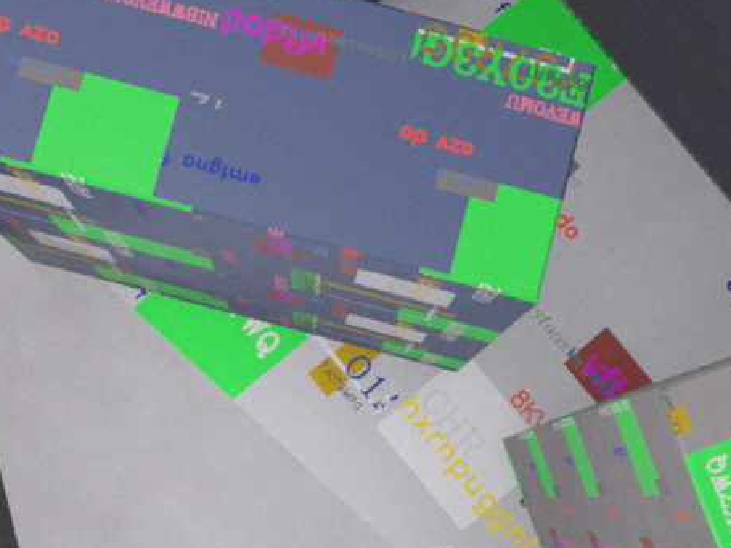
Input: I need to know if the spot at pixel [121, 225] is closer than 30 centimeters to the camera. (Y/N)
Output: N.
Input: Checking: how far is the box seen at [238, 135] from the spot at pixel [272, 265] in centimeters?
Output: Approximately 6.5 centimeters.
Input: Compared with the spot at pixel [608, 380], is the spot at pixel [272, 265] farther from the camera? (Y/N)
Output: N.
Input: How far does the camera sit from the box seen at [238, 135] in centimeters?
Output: Approximately 40.3 centimeters.
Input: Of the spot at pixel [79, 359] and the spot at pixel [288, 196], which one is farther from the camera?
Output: The spot at pixel [79, 359].
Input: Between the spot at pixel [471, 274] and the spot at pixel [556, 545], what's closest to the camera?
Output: The spot at pixel [471, 274].
